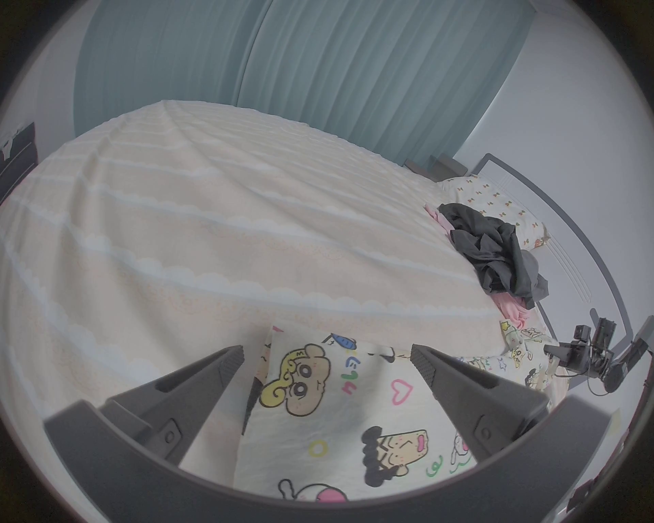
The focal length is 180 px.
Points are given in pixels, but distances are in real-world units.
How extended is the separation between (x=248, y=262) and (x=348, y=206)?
0.194 meters

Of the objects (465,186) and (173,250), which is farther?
(465,186)

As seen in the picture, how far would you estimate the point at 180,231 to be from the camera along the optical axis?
13.5 centimetres

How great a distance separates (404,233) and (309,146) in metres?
0.388

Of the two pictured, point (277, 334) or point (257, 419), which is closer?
point (257, 419)

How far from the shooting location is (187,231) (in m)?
0.138

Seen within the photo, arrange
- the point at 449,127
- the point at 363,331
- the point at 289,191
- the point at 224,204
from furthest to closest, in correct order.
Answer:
1. the point at 449,127
2. the point at 289,191
3. the point at 224,204
4. the point at 363,331

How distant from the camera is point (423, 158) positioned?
1.277m

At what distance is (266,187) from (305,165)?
0.155 m

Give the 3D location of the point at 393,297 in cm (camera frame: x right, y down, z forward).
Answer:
(7.5, 3.9, 18.7)

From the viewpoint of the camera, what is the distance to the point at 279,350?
106mm

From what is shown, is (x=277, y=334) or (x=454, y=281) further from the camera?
(x=454, y=281)

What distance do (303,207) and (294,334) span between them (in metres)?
0.167

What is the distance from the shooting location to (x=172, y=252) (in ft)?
0.392

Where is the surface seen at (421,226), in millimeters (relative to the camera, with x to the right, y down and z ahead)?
(221, -82, 375)

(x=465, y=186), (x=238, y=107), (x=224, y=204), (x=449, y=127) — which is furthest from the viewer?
(x=449, y=127)

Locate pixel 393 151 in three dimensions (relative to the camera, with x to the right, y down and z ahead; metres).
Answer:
(0.510, -0.835, 1.160)

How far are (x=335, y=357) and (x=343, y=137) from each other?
4.354ft

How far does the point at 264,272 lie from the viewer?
14.5cm

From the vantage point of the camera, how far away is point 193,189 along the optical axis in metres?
0.174

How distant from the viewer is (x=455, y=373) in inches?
2.06

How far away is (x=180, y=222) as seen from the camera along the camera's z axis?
14.0 cm

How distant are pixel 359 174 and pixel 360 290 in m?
0.390
